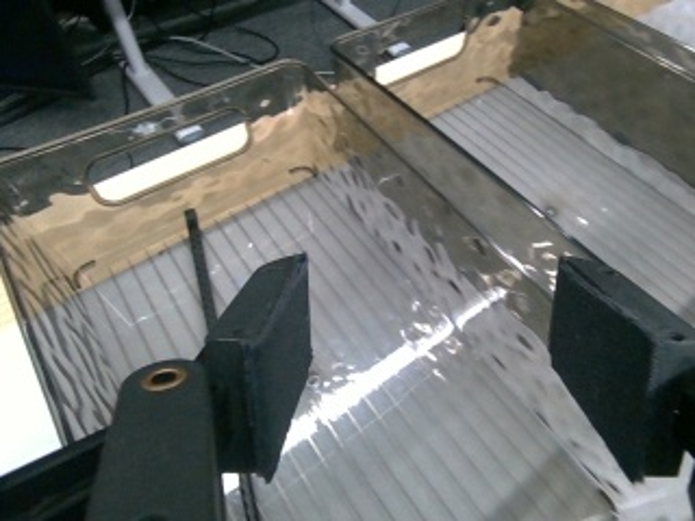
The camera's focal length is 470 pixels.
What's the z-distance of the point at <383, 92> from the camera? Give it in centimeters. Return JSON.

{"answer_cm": 23.4}

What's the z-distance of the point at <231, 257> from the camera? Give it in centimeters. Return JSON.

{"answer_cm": 26.7}

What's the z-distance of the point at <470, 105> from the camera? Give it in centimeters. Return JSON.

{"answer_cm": 34.3}

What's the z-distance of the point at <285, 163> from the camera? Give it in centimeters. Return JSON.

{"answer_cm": 29.1}

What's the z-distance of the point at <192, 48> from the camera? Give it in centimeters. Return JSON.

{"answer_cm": 154.1}

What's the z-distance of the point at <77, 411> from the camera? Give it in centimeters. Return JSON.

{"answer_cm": 15.9}

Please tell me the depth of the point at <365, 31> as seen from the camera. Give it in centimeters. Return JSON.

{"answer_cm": 27.1}

